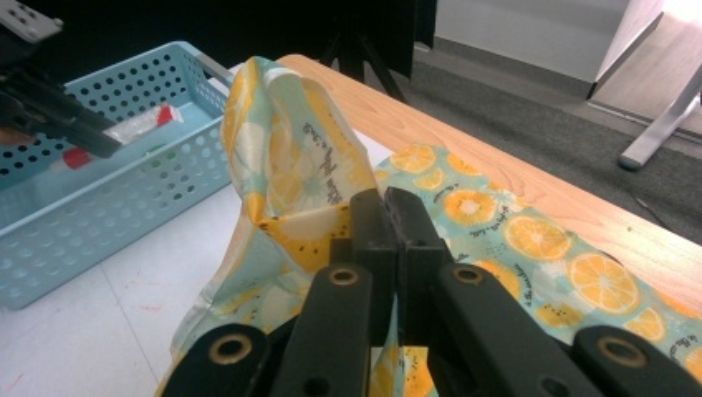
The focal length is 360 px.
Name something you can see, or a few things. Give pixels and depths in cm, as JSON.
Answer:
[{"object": "bag", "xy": [290, 179], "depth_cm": 12.6}]

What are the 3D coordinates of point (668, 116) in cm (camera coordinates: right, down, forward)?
(114.3, -29.3, 128.6)

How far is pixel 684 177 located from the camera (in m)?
1.151

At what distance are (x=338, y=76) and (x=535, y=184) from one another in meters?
0.329

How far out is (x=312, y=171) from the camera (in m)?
0.127

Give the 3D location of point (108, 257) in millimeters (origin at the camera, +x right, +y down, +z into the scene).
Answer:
(-232, 57, 343)

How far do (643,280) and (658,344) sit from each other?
7.0 centimetres

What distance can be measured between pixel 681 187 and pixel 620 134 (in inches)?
10.67

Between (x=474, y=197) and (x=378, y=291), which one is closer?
(x=378, y=291)

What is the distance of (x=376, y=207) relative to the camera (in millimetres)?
102

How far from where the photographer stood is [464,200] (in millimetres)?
344

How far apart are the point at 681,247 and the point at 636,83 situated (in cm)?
155.8

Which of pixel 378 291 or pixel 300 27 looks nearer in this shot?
pixel 378 291

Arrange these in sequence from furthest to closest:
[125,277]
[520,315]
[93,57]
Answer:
[93,57], [125,277], [520,315]

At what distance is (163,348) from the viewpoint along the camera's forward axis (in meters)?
0.281

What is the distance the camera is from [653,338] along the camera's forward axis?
251mm

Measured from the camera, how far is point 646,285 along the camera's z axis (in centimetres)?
27.2

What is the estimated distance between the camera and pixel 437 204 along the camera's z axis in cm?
34.7
